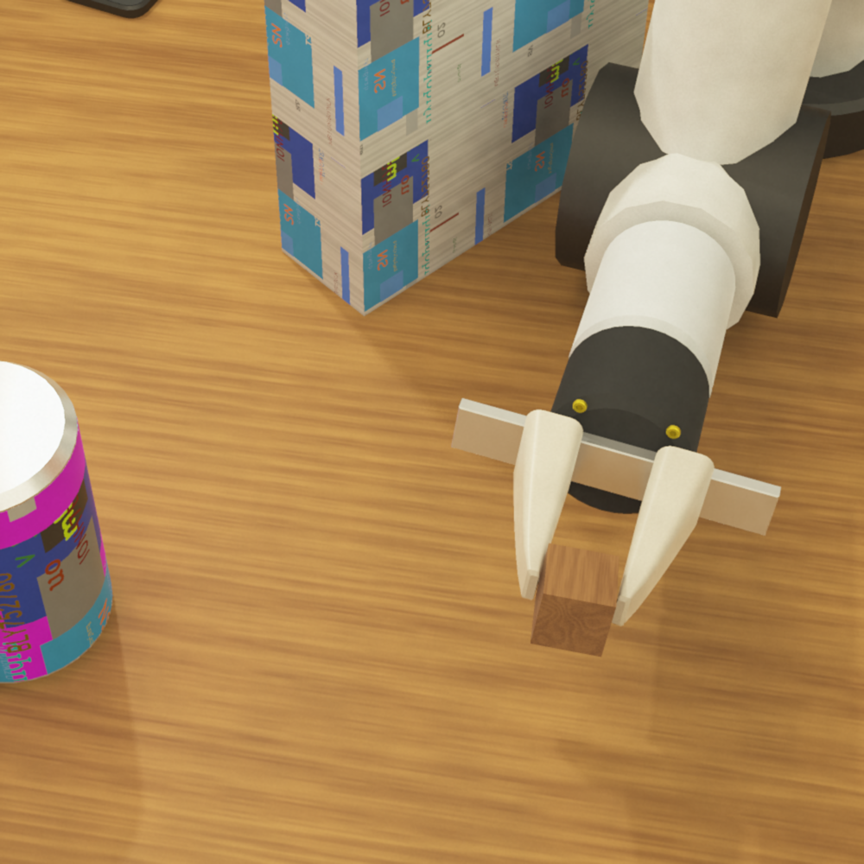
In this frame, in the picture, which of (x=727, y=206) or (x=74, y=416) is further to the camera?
(x=727, y=206)

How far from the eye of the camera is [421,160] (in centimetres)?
79.2

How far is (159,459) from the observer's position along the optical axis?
0.775 metres

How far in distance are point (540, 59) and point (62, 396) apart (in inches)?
11.26

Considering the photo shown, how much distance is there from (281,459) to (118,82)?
10.74 inches

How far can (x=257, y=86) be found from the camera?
94.1cm

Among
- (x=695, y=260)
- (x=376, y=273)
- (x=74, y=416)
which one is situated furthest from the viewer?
(x=376, y=273)

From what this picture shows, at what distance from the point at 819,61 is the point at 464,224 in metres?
0.198

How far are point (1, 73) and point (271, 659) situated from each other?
1.304 ft

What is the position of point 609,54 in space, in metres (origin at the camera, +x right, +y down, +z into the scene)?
(0.083, -0.177, 0.849)

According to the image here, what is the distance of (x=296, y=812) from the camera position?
66.5cm

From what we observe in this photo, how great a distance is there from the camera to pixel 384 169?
0.777 meters

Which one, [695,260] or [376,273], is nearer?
[695,260]

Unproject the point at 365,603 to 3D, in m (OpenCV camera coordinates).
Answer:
(-0.026, 0.069, 0.726)

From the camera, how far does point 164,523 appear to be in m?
0.752

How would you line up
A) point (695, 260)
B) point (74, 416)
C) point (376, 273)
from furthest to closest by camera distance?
point (376, 273)
point (695, 260)
point (74, 416)

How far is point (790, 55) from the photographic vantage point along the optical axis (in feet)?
2.391

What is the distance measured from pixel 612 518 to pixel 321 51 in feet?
0.742

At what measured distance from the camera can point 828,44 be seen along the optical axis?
880 millimetres

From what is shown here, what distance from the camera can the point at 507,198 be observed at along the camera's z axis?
859 millimetres

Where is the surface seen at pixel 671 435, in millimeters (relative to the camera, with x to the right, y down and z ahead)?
(84, 1, 638)

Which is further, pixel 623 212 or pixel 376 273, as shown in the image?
pixel 376 273

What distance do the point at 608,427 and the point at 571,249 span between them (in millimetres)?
165
